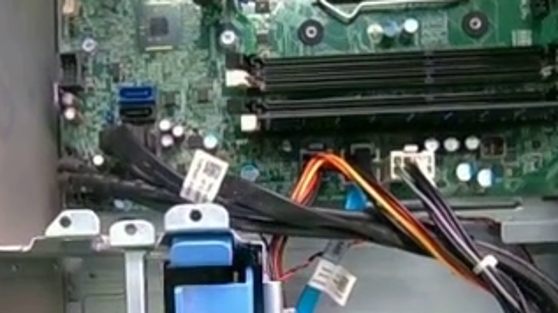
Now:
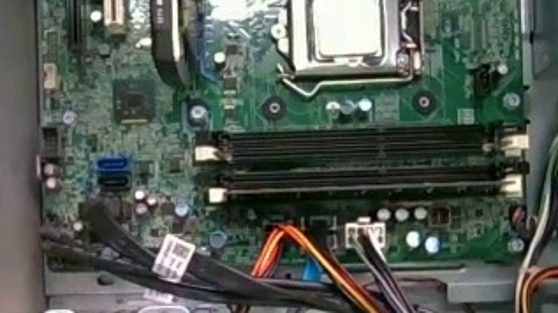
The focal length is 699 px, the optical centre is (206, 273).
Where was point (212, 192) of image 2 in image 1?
[244, 120]
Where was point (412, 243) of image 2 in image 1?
[463, 176]
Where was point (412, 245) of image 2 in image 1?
[463, 178]
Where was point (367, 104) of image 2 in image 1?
[412, 25]
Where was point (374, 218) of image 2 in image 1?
[421, 147]
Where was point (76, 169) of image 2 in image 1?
[97, 101]
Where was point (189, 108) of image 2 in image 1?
[218, 33]
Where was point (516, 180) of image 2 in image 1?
out of view
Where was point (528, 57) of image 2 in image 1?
out of view
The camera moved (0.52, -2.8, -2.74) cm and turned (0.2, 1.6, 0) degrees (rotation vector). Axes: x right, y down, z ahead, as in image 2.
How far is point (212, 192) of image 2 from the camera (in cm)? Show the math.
Match in image 1: (244, 120)
Lens distortion: small
Without the rotation = (244, 120) rotated by (-0.2, -1.6, 0) degrees = (224, 123)
Disparity in y = 123 − 192 = -69 px
Pixels from centre = 123 − 273 = -150 px
Depth = (focal length × move down − pixels from centre × move ahead) ÷ disparity = (699 × (-2.8) − (-150) × (-2.74)) ÷ (-69) = (-1957.2 − 411) ÷ (-69) = -2368.2 ÷ (-69) = 34.3 cm
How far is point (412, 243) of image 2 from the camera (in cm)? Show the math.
Match in image 1: (463, 176)
Lens distortion: small
Without the rotation = (463, 176) rotated by (-0.2, -1.6, 0) degrees = (441, 179)
Disparity in y = 179 − 243 = -64 px
Pixels from centre = 179 − 273 = -94 px
Depth = (focal length × move down − pixels from centre × move ahead) ÷ disparity = (699 × (-2.8) − (-94) × (-2.74)) ÷ (-64) = (-1957.2 − 257.56) ÷ (-64) = -2214.76 ÷ (-64) = 34.6 cm
